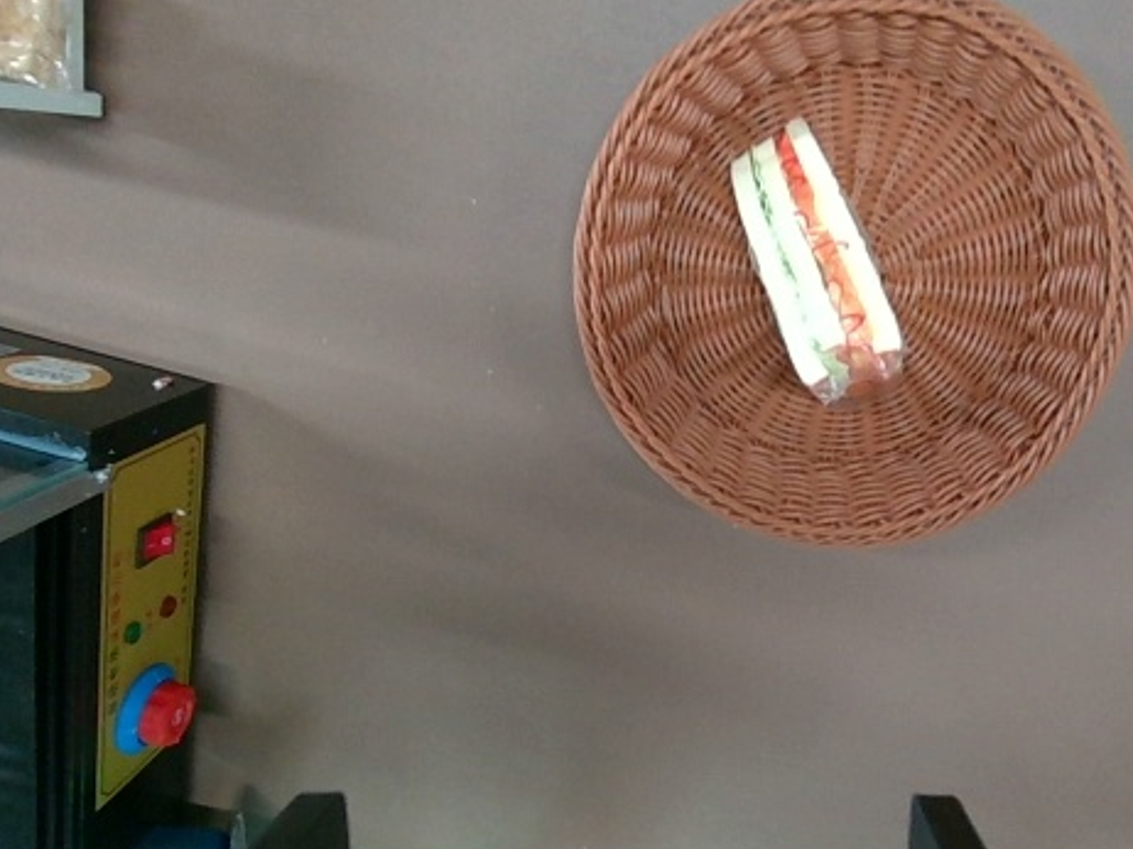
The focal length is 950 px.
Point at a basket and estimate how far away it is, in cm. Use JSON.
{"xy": [994, 418], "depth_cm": 54.6}
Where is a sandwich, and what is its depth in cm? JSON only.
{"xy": [815, 263], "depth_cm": 45.7}
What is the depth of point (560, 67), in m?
0.52
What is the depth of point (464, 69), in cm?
52.8
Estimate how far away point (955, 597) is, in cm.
61.1
